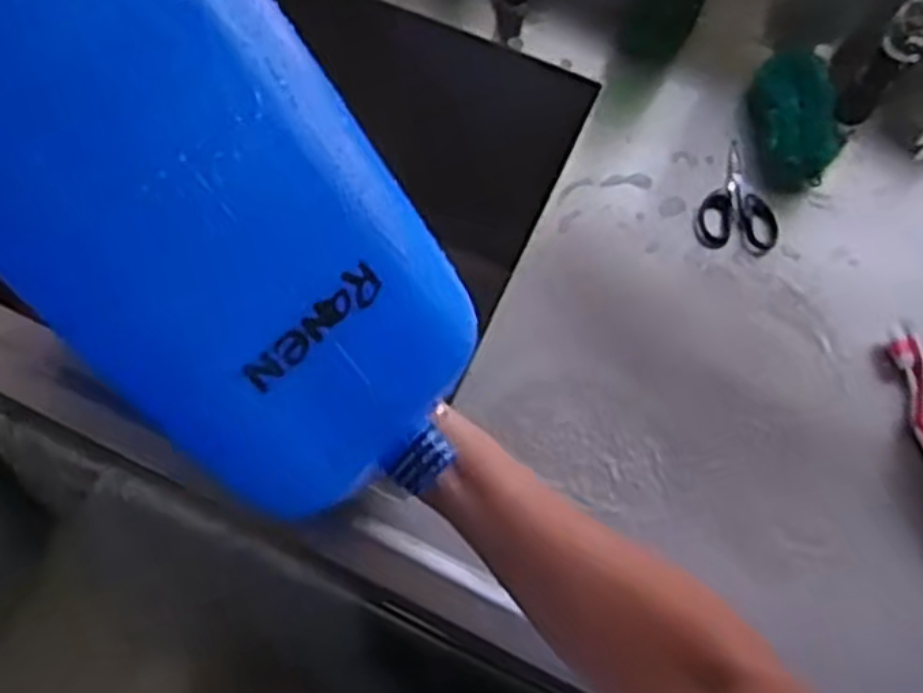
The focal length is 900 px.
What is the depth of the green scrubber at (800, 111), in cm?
77.7
